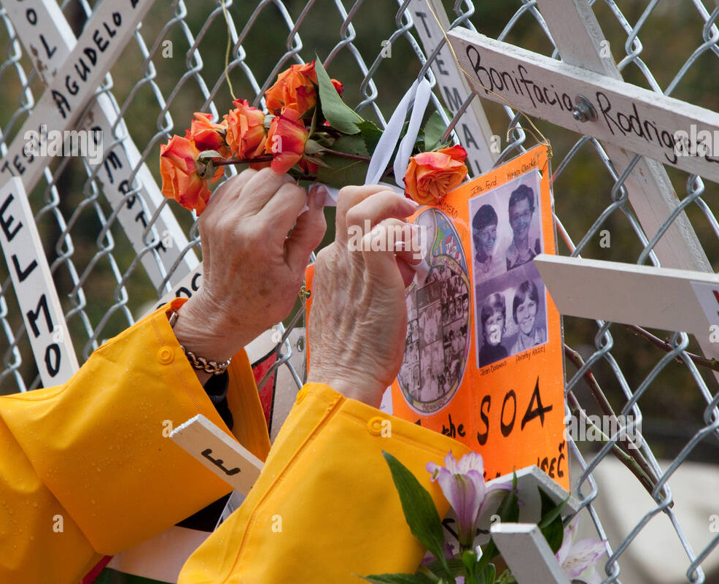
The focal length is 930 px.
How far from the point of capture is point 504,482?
1.06 m

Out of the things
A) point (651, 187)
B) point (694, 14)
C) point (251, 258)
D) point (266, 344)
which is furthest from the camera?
point (694, 14)

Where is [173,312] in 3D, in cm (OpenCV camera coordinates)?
(-30, 3, 149)

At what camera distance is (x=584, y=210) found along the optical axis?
9126 millimetres

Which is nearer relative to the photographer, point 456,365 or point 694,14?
point 456,365

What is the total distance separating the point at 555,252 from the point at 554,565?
35 centimetres

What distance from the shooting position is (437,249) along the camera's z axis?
4.17 feet

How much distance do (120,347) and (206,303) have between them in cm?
15

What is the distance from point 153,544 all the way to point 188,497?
0.17 m

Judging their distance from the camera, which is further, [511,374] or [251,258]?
[251,258]

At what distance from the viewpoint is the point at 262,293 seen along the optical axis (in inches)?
54.5

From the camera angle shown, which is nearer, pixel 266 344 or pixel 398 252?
pixel 398 252

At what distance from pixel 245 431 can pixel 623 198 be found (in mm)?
708

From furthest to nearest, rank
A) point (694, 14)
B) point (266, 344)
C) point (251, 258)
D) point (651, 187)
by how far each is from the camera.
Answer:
point (694, 14) → point (266, 344) → point (251, 258) → point (651, 187)

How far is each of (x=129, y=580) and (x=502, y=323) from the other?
32.1 inches

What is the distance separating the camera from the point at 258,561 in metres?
1.11

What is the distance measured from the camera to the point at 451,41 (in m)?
1.24

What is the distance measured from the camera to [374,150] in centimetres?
128

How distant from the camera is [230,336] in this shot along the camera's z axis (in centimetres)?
143

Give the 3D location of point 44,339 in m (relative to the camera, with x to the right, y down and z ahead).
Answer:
(-0.67, 0.10, 2.01)

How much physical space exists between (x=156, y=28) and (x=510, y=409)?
6604 millimetres

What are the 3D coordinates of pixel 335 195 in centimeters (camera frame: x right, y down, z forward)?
(-3, -14, 131)

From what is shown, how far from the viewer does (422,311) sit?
130cm
